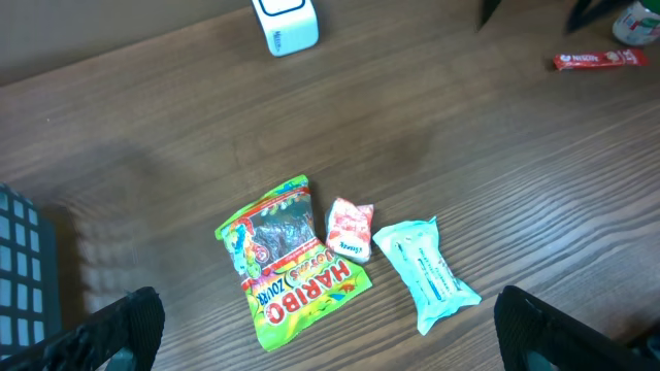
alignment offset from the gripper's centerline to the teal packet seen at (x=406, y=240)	Right: 0.091 meters, then down: 0.163 meters.
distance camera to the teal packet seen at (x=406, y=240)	0.401 meters.
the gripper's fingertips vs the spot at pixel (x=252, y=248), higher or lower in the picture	Lower.
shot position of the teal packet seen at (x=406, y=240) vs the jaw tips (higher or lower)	Higher.
